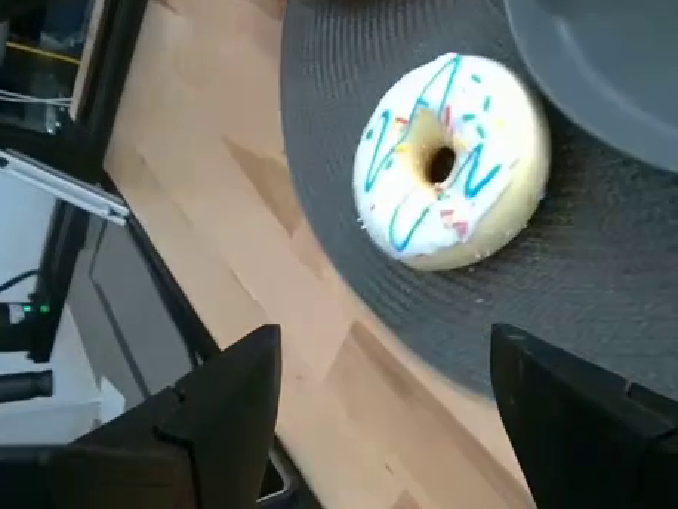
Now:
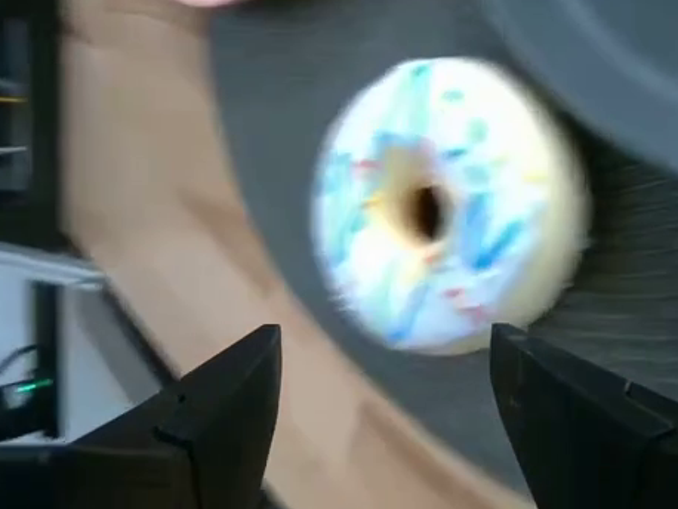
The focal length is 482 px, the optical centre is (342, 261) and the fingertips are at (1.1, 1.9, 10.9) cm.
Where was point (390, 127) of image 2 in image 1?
[423, 96]
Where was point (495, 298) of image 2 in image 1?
[476, 218]
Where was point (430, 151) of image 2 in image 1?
[450, 115]
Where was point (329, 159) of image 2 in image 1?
[374, 115]
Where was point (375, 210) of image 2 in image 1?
[402, 155]
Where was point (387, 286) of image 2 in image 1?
[399, 209]
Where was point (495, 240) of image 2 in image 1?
[482, 178]
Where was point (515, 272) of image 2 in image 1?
[493, 200]
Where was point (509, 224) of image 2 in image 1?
[494, 166]
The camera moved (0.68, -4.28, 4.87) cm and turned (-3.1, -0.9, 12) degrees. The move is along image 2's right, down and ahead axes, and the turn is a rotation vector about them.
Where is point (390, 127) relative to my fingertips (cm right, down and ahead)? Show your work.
Same point in image 1: (423, 96)
Lens distortion: small
Without the rotation = (423, 96) rotated by (3.1, 0.9, -12) degrees = (393, 52)
Parallax in y = 52 - 127 = -75 px
Pixels from centre = 52 - 261 = -209 px
Depth = (focal length * move down - pixels from centre * move ahead) / parallax = (482 * (-4.28) - (-209) * 4.87) / (-75) = (-2062.96 - (-1017.83)) / (-75) = -1045.13 / (-75) = 13.9 cm
Right of the camera = (x - centre x) * depth / focal length = (390 - 342) * 13.9 / 482 = 1.4 cm
Down from the camera = (y - centre y) * depth / focal length = (127 - 261) * 13.9 / 482 = -3.9 cm
Offset = (right, down, depth) - fingertips = (1.4, -3.9, 13.9) - (1.1, 1.9, 10.9) = (0.3, -5.8, 3.0) cm
Between the fingers? no
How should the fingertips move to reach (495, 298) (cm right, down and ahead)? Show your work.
Same point in image 1: (476, 218)
Lens distortion: small
Without the rotation = (476, 218) rotated by (3.1, 0.9, -12) degrees = (470, 163)
Parallax in y = 163 - 298 = -135 px
Pixels from centre = 163 - 261 = -98 px
Depth = (focal length * move down - pixels from centre * move ahead) / parallax = (482 * (-4.28) - (-98) * 4.87) / (-135) = (-2062.96 - (-477.26)) / (-135) = -1585.7 / (-135) = 11.7 cm
Right of the camera = (x - centre x) * depth / focal length = (495 - 342) * 11.7 / 482 = 3.7 cm
Down from the camera = (y - centre y) * depth / focal length = (298 - 261) * 11.7 / 482 = 0.9 cm
Offset = (right, down, depth) - fingertips = (3.7, 0.9, 11.7) - (1.1, 1.9, 10.9) = (2.6, -1.0, 0.8) cm
Between the fingers? maybe
